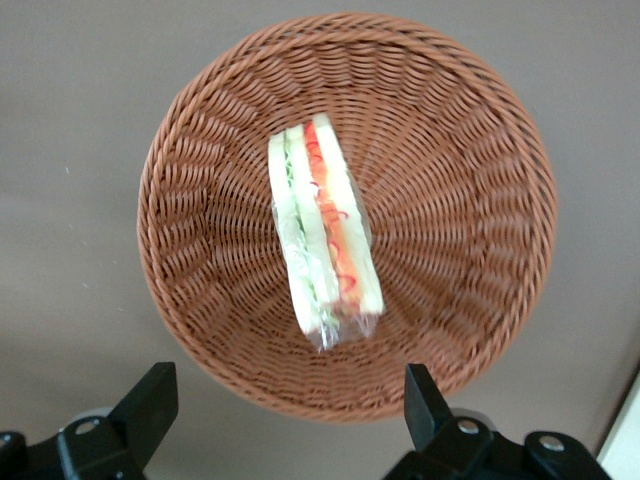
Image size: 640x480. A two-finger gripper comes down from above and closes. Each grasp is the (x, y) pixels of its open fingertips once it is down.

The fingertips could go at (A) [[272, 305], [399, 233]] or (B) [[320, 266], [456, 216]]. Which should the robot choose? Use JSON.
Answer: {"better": "A", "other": "finger_hits_object"}

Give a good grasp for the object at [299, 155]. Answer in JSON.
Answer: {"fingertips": [[263, 243], [378, 201]]}

